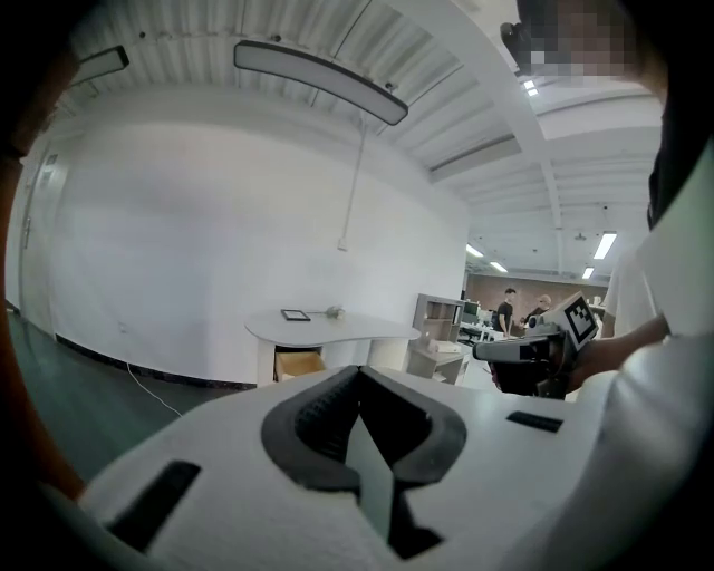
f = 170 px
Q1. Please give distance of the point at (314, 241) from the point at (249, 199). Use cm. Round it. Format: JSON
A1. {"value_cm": 58}

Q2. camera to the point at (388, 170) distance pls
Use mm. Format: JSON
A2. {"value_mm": 1555}

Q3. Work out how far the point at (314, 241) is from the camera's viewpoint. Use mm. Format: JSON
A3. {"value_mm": 1286}

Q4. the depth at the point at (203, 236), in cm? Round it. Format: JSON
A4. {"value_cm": 90}

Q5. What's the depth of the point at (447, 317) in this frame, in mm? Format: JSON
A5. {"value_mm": 2062}

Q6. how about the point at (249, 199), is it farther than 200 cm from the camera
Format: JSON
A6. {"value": false}

